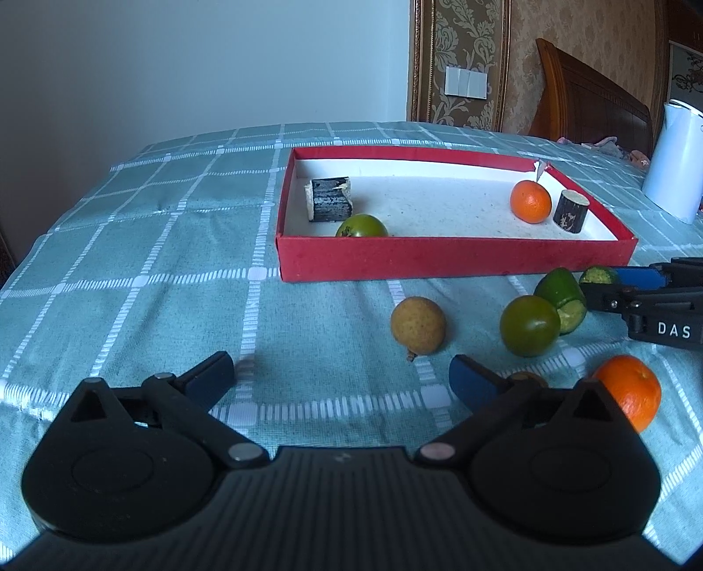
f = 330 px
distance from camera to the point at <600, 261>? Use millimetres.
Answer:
About 214 mm.
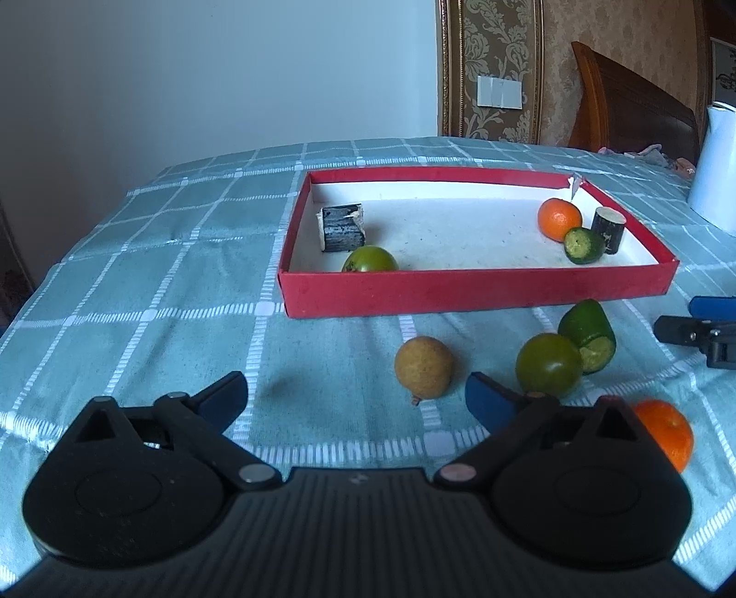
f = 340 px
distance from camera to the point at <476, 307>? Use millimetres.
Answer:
About 204 mm.
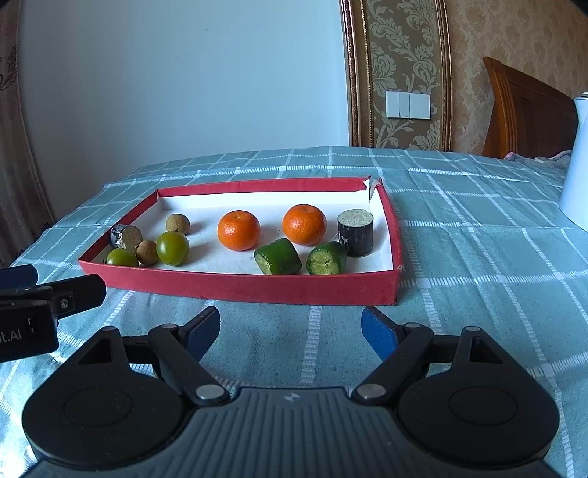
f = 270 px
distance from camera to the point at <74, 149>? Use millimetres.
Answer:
About 760 mm.
